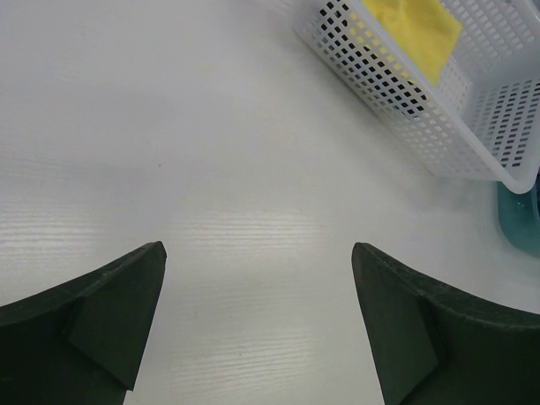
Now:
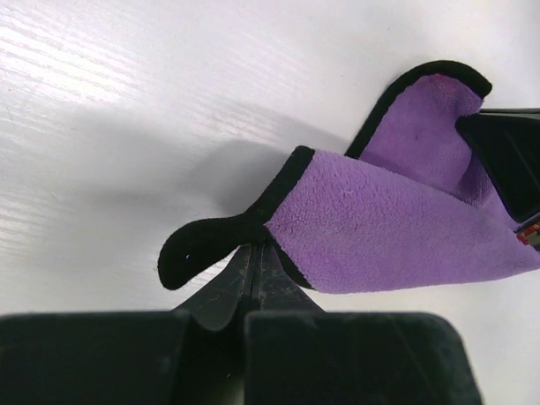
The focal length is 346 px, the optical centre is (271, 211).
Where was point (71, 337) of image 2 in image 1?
on the gripper
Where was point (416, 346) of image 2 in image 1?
on the gripper
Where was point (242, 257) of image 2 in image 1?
on the gripper
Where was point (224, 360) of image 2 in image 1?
on the gripper
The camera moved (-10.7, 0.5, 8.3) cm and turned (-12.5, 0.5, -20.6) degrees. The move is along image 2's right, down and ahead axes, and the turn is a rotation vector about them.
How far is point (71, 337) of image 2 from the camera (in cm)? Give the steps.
In image 1: it moves with the camera, so can't triangulate
Estimated depth ~ 3.2 cm
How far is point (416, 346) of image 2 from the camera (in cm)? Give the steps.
In image 1: it moves with the camera, so can't triangulate
Estimated depth ~ 3.1 cm
